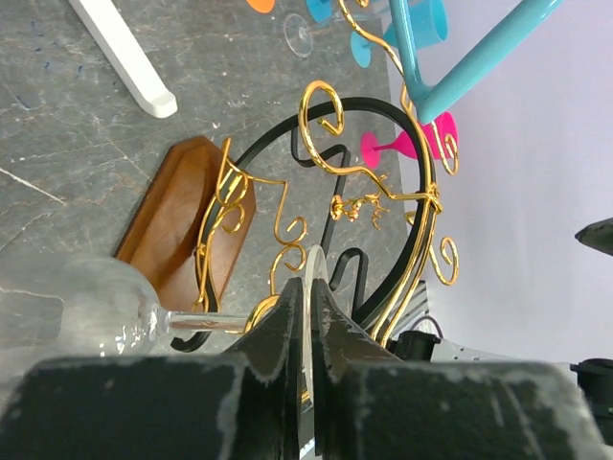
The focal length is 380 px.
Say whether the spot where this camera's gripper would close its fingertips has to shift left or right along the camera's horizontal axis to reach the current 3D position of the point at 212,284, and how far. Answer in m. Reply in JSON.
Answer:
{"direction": "left", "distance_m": 0.102}

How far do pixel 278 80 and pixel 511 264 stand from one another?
2.035 feet

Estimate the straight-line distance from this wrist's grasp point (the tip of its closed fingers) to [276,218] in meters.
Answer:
0.406

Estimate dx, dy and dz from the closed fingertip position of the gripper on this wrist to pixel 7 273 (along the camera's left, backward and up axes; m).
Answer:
(0.244, -0.148, -0.016)

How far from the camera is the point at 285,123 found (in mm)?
425

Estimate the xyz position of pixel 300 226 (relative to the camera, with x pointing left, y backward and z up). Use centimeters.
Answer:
(1.9, -59.1, 0.4)

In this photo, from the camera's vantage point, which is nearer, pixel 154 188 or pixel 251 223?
pixel 154 188

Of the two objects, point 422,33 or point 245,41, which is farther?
point 422,33

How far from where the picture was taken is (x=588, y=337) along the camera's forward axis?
0.741m

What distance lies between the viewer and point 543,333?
790 mm

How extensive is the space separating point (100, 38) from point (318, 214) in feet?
1.258

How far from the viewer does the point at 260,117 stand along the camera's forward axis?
536mm

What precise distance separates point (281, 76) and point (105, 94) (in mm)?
278

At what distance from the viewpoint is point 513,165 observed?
0.771 metres

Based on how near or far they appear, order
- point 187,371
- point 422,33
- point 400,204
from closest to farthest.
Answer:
point 187,371
point 422,33
point 400,204

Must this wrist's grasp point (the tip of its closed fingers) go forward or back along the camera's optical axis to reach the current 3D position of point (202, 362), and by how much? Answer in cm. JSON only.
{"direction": "back", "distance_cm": 11.2}

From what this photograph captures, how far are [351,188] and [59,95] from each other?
485 mm

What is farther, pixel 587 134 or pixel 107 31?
pixel 587 134

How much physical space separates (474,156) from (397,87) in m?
0.244

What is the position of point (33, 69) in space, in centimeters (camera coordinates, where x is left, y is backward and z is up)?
(24.6, -32.5, 14.1)

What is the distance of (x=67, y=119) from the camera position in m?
0.344

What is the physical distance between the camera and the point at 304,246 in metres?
0.597

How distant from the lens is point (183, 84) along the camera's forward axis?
441 millimetres

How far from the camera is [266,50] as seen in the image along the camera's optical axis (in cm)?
55.3

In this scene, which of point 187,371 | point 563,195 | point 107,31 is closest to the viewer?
point 187,371

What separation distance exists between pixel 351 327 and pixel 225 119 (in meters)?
0.448

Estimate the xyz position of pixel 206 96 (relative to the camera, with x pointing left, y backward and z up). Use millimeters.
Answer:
(133, -466, 167)
